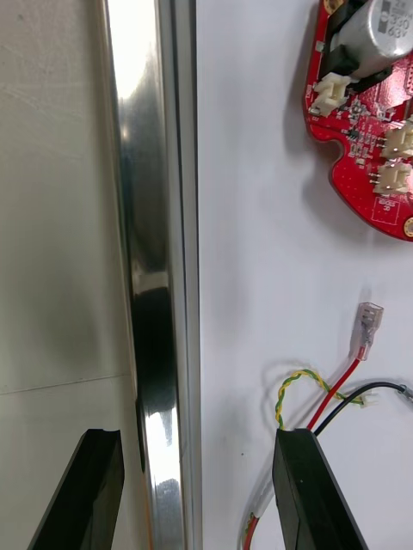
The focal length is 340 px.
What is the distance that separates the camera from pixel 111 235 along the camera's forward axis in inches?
4.17

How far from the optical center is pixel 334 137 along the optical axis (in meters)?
0.099

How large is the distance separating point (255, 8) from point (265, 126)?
31 millimetres

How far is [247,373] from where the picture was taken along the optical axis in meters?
0.134

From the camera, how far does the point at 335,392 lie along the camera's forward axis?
145 millimetres

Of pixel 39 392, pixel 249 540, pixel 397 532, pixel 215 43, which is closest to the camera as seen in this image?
pixel 215 43

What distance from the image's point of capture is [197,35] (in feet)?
0.307

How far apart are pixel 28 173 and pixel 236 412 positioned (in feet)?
0.376

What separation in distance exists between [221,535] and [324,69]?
19.6 centimetres

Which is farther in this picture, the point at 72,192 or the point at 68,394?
the point at 68,394

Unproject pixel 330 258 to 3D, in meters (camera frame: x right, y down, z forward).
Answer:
(0.049, -0.006, 0.126)

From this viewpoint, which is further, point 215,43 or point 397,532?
point 397,532

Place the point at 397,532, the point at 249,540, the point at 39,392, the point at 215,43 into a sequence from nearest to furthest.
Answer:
1. the point at 215,43
2. the point at 39,392
3. the point at 249,540
4. the point at 397,532

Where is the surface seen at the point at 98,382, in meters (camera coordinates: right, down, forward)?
(-0.036, 0.039, 0.121)

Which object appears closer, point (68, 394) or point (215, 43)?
point (215, 43)

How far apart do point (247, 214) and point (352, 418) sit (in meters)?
0.111

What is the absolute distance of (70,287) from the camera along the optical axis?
0.354ft

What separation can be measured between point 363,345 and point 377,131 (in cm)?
8.3

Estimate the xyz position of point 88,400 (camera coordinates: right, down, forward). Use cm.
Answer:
(-4.0, 4.5, 12.2)

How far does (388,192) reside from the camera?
102 mm

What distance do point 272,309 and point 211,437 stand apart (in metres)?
0.060

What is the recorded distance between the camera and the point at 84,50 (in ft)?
0.292

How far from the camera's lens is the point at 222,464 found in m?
0.146
